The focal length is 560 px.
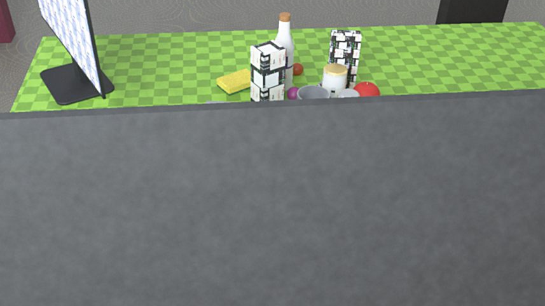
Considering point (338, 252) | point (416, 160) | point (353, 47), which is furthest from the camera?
point (353, 47)

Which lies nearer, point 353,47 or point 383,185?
point 383,185

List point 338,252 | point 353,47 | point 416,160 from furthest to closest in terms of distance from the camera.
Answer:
point 353,47
point 338,252
point 416,160

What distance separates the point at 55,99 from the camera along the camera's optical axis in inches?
62.71

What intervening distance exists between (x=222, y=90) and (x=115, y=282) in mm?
717

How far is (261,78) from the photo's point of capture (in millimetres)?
1506

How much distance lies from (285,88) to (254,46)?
221mm

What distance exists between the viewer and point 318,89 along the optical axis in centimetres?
152.3

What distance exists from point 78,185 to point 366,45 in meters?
1.23

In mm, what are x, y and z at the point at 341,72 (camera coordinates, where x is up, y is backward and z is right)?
(222, -1529, 188)

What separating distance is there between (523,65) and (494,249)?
86.7 centimetres

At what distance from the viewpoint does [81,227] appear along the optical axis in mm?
1026

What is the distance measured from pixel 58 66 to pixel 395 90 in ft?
3.41

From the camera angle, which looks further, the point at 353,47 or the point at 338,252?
the point at 353,47

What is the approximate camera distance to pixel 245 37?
194.0 centimetres

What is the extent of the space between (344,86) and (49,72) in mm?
897

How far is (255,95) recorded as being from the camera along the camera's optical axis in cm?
156.7

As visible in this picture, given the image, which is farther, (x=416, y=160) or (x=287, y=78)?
(x=287, y=78)

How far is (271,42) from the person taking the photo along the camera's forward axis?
1512 millimetres

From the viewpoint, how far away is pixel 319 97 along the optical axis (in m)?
1.54

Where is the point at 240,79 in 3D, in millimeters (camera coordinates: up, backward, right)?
(222, -1672, -97)

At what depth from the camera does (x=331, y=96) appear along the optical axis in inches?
61.60

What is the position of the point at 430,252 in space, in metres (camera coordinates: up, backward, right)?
(-0.214, -1.192, 0.338)
